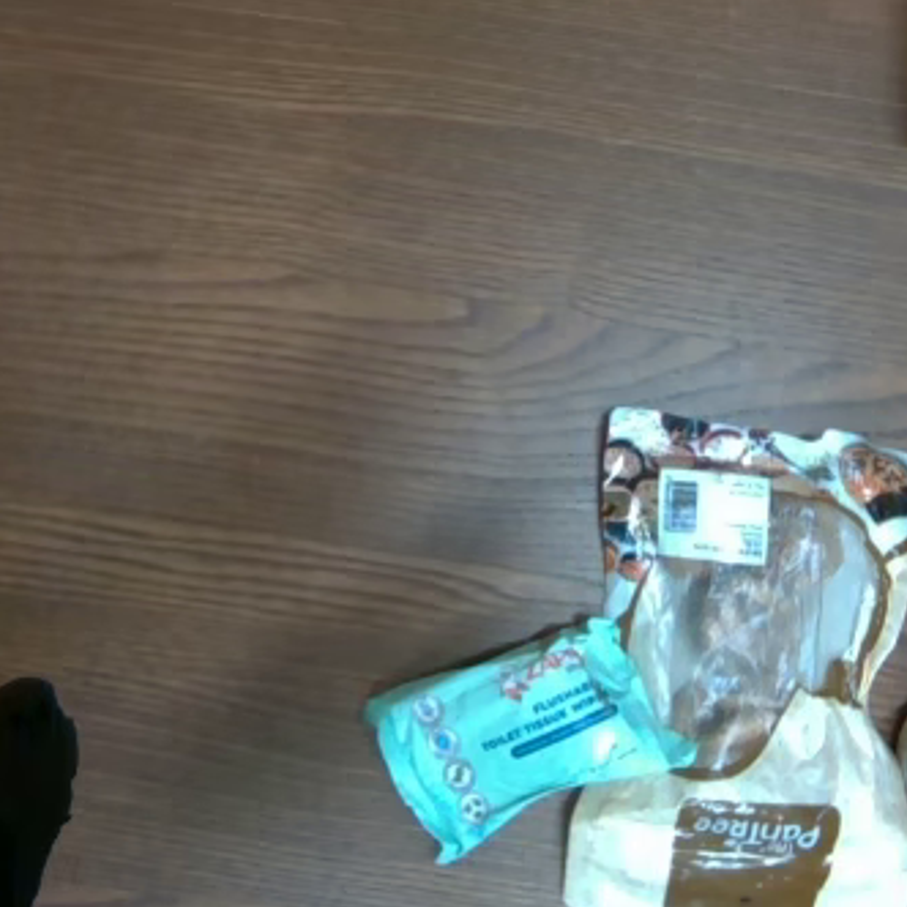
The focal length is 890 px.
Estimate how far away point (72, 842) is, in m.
0.387
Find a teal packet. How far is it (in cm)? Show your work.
Position in the image: (512, 730)
Endpoints: (397, 785), (640, 685)
Size in the image = √((640 - 397)² + (785 - 685)²) = 263 px
Actual size ≈ 11.4 cm
Depth = focal length · actual size / size in the image = 890 · 11.4 / 263 = 38.6 cm
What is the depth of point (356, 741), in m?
0.400
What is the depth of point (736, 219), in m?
0.437
